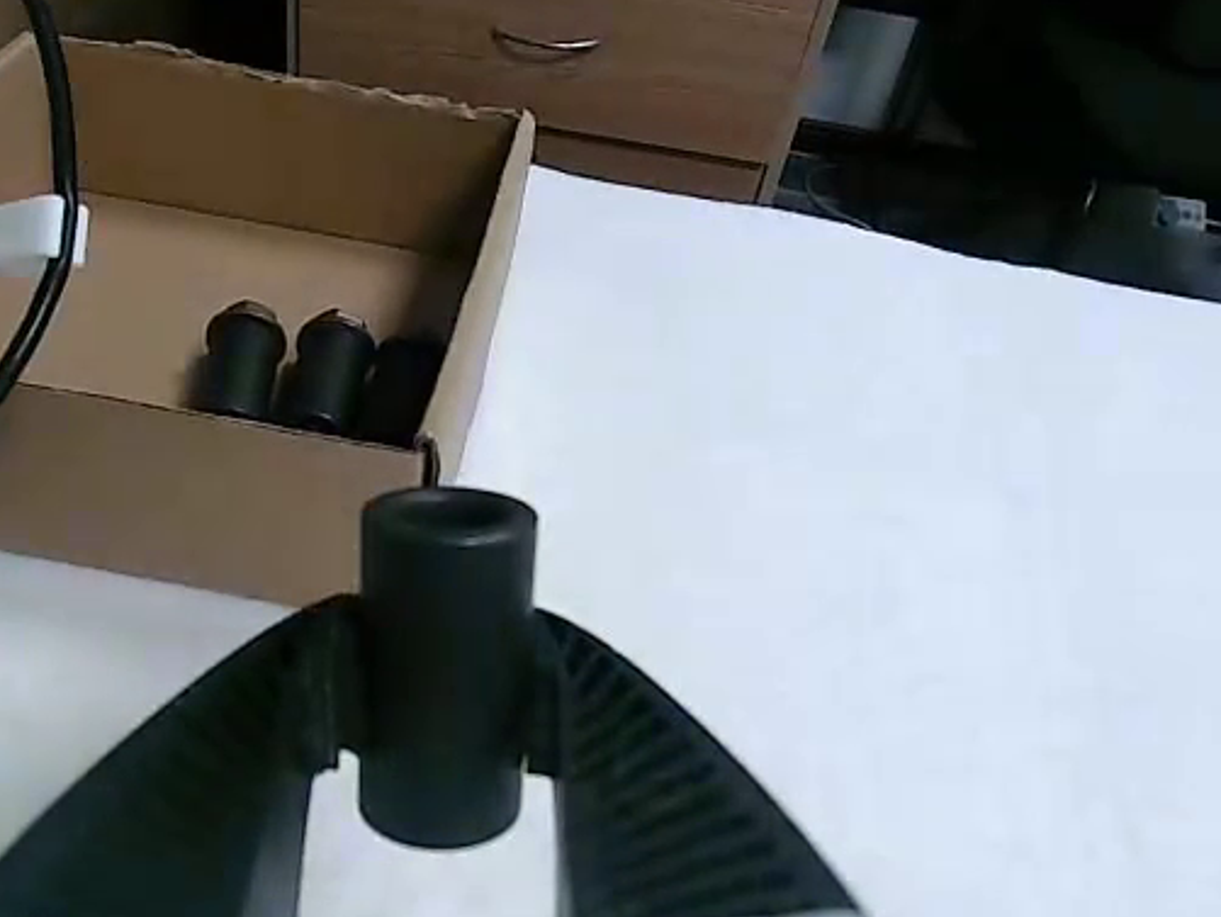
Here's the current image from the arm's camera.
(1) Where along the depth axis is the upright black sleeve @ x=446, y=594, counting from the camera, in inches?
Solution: 5 in
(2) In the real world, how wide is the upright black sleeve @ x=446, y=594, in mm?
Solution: 19 mm
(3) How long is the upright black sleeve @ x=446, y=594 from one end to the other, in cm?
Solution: 4 cm
